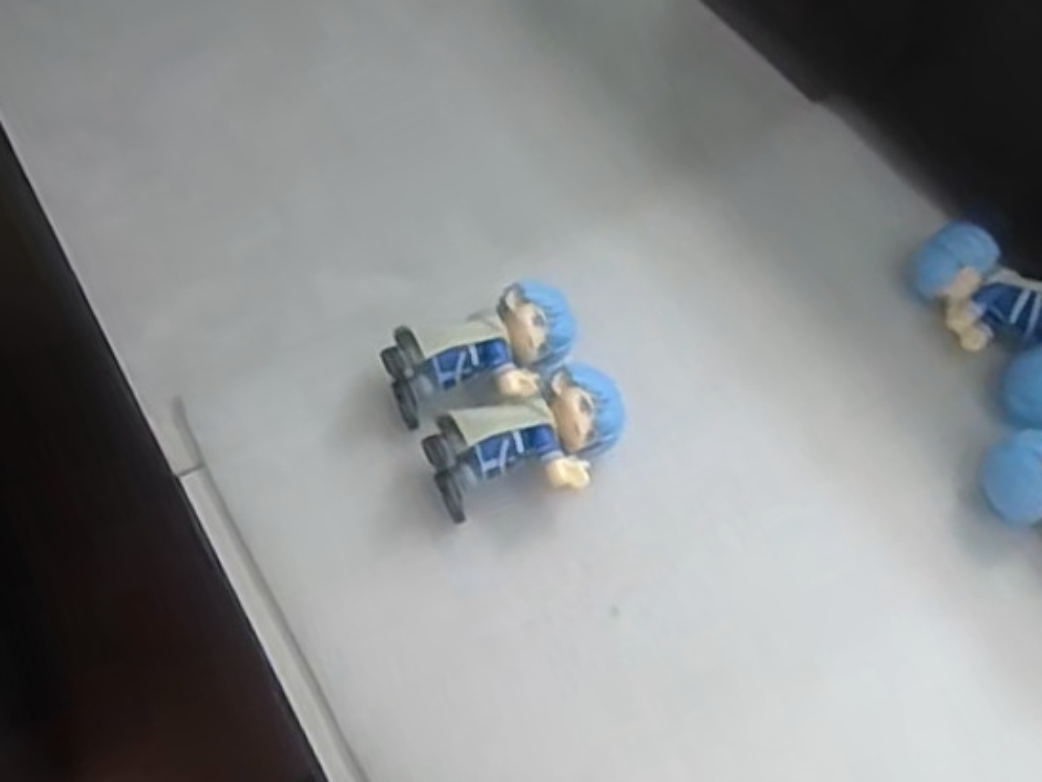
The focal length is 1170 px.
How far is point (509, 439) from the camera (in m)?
0.34
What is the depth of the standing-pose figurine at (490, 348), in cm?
37.5
